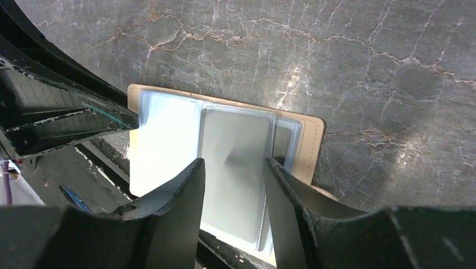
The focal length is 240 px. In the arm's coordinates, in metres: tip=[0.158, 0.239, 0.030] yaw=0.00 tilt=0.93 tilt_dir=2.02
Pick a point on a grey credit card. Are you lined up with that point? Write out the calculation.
Grey credit card: at (236, 140)
Where the gripper would land if lowered vertically: (247, 159)
Error right in the image ≈ -0.008 m
Error up in the image ≈ 0.012 m
Image right, in the arm's axes = (cos(yaw), sin(yaw)) = (cos(0.00), sin(0.00)) = (1.000, 0.000)
Image up, in the arm's axes = (-sin(yaw), cos(yaw)) = (0.000, 1.000)
Move = error right × image right + error up × image up = -0.008 × (1.000, 0.000) + 0.012 × (0.000, 1.000) = (-0.008, 0.012) m
Target = tip + move = (0.158, 0.239) + (-0.008, 0.012) = (0.150, 0.251) m
Length of the move = √((-0.008)² + 0.012²) = 0.014 m
Lined up (within 0.02 m)? 0.014 < 0.02, so yes
